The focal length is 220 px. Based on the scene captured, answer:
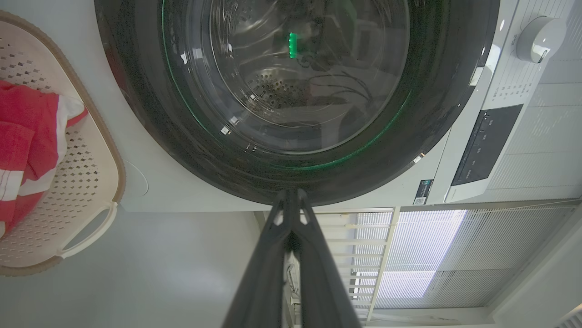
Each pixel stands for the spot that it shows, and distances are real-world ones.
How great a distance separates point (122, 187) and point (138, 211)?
0.550 feet

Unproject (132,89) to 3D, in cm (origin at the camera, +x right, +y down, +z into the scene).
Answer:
(-23.0, -12.4, 30.8)

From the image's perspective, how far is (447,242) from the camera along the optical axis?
1978 millimetres

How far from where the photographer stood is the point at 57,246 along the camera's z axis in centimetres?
30.0

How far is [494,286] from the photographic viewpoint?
2.454 meters

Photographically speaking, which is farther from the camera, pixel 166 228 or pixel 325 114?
pixel 166 228

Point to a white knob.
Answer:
(538, 38)

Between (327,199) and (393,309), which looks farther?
(393,309)

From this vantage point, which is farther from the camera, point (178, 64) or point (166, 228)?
point (166, 228)

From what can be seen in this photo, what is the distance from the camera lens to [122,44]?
0.902 ft

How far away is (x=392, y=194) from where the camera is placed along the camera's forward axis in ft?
1.512

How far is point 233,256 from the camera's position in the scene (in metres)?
1.290

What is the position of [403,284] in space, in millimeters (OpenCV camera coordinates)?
(1266, 1246, 2476)

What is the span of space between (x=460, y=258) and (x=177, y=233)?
2546mm

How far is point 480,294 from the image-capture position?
2570mm

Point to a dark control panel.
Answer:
(486, 146)

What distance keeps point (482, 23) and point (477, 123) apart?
19.5cm

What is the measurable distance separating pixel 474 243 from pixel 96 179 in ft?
8.736

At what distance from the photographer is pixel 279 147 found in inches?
15.29
